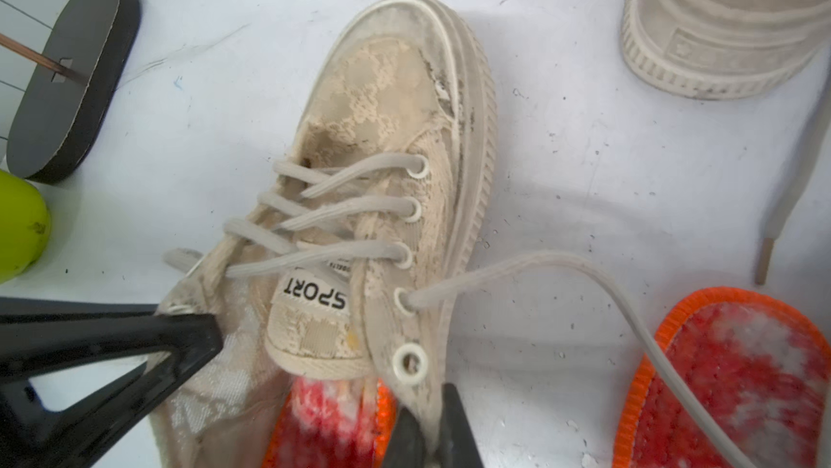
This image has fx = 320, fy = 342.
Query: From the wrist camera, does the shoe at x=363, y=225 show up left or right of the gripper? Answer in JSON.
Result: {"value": "left"}
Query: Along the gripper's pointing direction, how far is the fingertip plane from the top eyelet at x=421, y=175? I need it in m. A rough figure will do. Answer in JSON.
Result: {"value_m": 0.05}
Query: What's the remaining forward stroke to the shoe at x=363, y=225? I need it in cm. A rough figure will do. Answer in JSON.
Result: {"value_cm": 3}
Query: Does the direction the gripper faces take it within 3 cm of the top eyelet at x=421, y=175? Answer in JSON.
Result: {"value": false}
